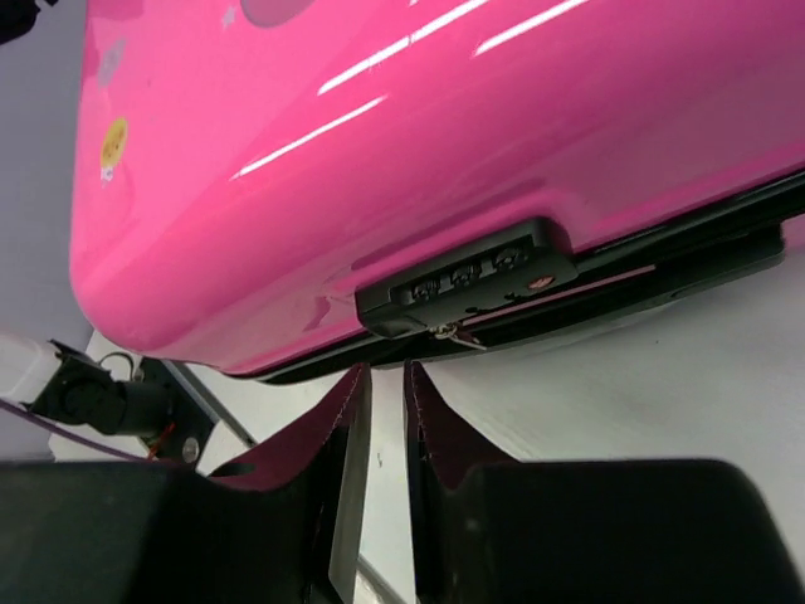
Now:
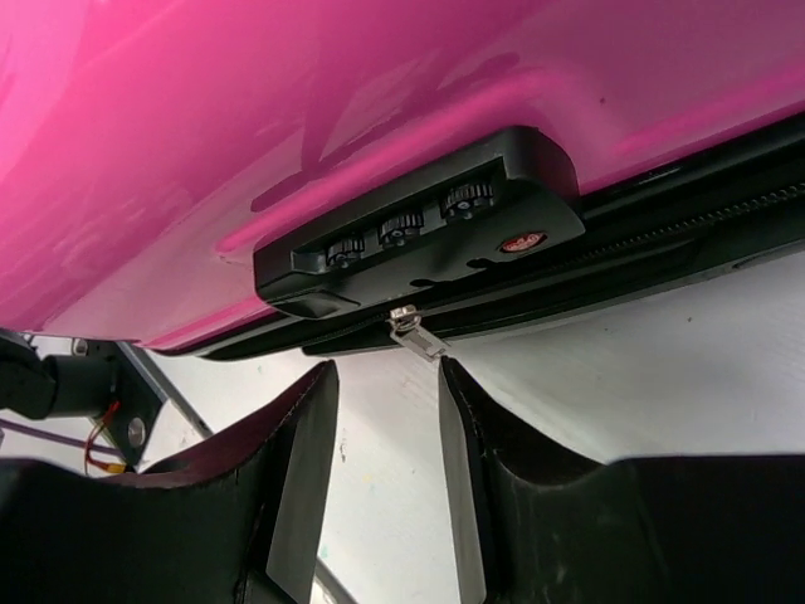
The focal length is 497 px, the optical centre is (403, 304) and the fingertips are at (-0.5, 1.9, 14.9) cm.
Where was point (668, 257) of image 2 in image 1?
[628, 290]
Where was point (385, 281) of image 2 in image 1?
[449, 309]
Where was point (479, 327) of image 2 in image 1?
[507, 341]
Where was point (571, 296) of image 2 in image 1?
[568, 318]
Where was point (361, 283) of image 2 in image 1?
[432, 311]
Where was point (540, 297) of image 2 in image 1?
[550, 322]
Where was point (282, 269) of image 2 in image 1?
[380, 301]
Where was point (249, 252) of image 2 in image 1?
[351, 292]
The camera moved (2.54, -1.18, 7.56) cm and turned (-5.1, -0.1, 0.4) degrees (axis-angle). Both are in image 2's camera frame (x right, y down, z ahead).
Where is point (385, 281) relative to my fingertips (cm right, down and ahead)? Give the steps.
In image 1: (449, 309)
Lens distortion: small
Without the rotation = (449, 309) rotated by (5.1, 0.1, -0.4) degrees = (450, 264)
Disparity in x = 450 - 385 = 65 px
Pixels from centre = 450 - 403 = 47 px
Depth = (focal length * move right - pixels from centre * move ahead) / disparity = (497 * 2.54 - 47 * 7.56) / 65 = (1262.38 - 355.32) / 65 = 907.06 / 65 = 14.0 cm
Right of the camera = (x - centre x) * depth / focal length = (385 - 403) * 14.0 / 497 = -0.5 cm
Down from the camera = (y - centre y) * depth / focal length = (281 - 304) * 14.0 / 497 = -0.6 cm
Offset = (right, down, depth) - fingertips = (-0.5, -0.6, 14.0) - (-0.5, 1.9, 14.9) = (0.0, -2.5, -0.9) cm
Is that point where the fingertips would close? no
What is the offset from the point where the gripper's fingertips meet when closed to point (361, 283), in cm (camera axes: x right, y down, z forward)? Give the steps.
In image 1: (432, 311)
Lens distortion: small
Without the rotation = (432, 311) rotated by (5.1, 0.1, -0.4) degrees = (433, 266)
Disparity in x = 433 - 361 = 72 px
Pixels from centre = 433 - 403 = 30 px
Depth = (focal length * move right - pixels from centre * move ahead) / disparity = (497 * 2.54 - 30 * 7.56) / 72 = (1262.38 - 226.8) / 72 = 1035.58 / 72 = 14.4 cm
Right of the camera = (x - centre x) * depth / focal length = (361 - 403) * 14.4 / 497 = -1.2 cm
Down from the camera = (y - centre y) * depth / focal length = (283 - 304) * 14.4 / 497 = -0.6 cm
Offset = (right, down, depth) - fingertips = (-1.2, -0.6, 14.4) - (-0.5, 1.9, 14.9) = (-0.7, -2.5, -0.5) cm
Is that point where the fingertips would close? no
